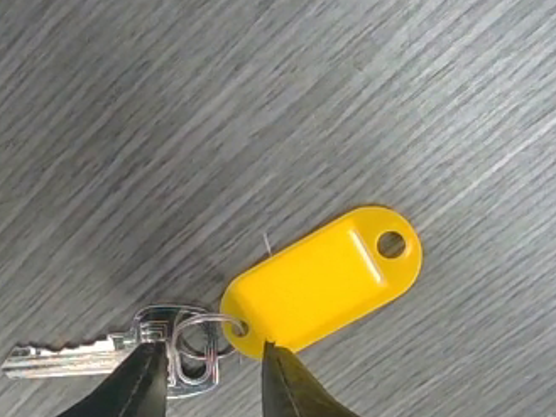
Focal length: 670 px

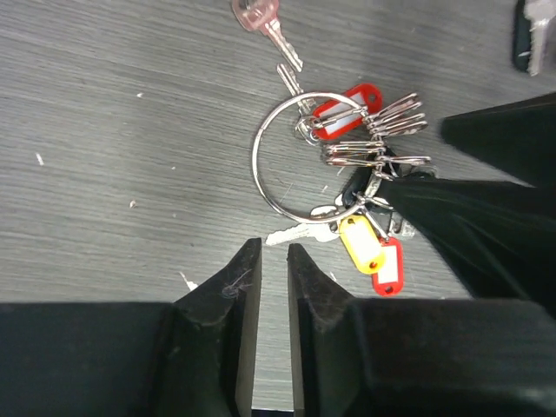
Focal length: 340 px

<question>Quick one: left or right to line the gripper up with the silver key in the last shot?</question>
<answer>Right</answer>
